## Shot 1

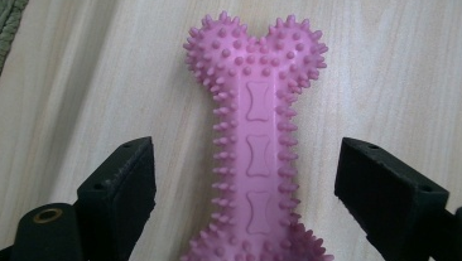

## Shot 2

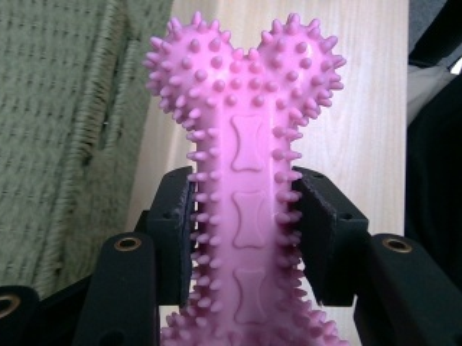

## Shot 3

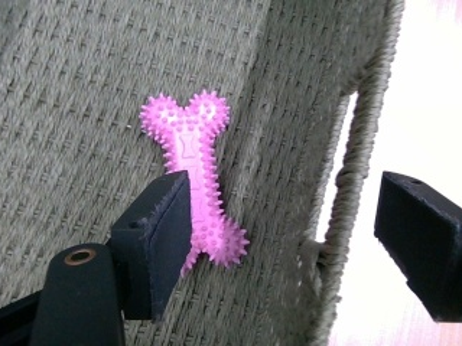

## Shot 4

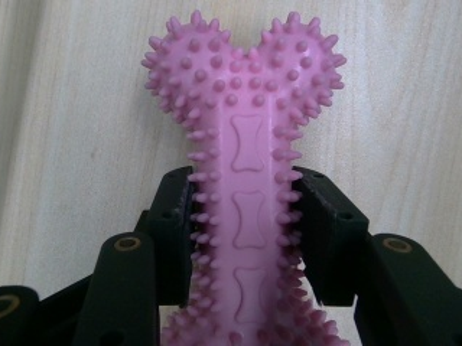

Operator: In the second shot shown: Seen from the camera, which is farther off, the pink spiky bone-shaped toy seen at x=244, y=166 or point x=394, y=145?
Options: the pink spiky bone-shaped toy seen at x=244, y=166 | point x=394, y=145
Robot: point x=394, y=145
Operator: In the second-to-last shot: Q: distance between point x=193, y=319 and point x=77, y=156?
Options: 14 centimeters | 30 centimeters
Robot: 14 centimeters
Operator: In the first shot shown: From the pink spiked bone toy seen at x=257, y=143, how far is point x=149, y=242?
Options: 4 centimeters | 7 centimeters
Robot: 7 centimeters
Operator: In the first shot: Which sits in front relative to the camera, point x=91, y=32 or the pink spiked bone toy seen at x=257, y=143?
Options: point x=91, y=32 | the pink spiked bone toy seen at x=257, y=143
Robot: the pink spiked bone toy seen at x=257, y=143
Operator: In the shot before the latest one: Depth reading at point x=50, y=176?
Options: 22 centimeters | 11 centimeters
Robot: 22 centimeters
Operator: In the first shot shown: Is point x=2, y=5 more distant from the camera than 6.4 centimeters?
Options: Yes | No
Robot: Yes
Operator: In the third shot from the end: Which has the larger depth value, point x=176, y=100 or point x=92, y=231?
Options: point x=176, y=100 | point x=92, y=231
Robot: point x=92, y=231
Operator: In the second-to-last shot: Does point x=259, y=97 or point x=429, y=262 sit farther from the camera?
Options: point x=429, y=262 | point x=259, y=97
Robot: point x=259, y=97
